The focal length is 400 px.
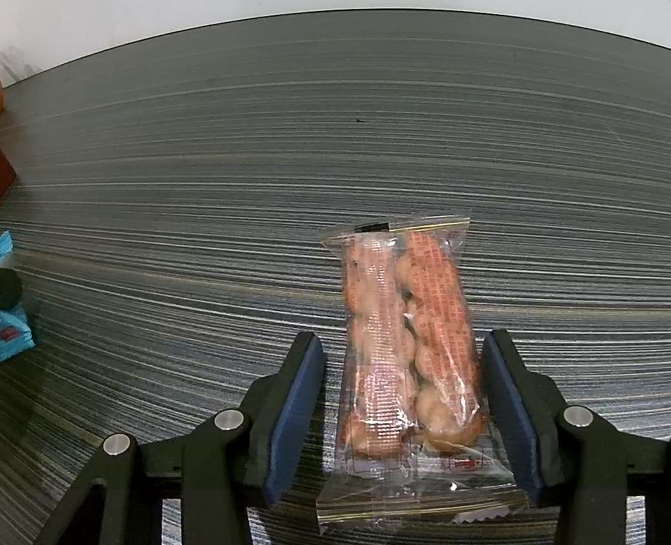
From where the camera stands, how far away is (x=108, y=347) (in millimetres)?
150

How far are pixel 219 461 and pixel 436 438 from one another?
0.054 meters

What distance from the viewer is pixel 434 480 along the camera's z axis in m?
0.090

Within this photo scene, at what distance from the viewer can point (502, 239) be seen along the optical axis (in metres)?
0.153

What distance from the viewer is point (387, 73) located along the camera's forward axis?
239 mm

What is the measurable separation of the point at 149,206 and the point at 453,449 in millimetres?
184

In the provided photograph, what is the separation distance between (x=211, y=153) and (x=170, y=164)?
0.089 ft

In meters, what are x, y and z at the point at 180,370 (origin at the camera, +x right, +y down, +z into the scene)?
(-0.060, 0.038, 0.140)

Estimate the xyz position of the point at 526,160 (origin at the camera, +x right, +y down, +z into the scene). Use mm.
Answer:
(95, -56, 177)

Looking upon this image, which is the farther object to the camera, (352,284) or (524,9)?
(524,9)

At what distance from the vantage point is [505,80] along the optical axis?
22.1cm

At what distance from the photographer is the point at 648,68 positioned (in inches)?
8.86

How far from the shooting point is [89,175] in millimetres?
225

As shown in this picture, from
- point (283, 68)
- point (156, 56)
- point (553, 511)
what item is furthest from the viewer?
point (156, 56)

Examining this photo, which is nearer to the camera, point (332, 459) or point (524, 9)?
point (332, 459)

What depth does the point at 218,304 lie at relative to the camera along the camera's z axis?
15.5 cm

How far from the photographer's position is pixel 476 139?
190mm

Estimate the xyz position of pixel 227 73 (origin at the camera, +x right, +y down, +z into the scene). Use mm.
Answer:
(-89, -150, 273)

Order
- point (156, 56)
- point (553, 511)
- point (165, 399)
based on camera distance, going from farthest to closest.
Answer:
1. point (156, 56)
2. point (165, 399)
3. point (553, 511)

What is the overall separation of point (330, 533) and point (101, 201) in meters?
0.208

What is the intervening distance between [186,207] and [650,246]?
22.4cm

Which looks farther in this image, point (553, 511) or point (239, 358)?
point (239, 358)

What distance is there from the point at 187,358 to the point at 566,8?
40.4 centimetres
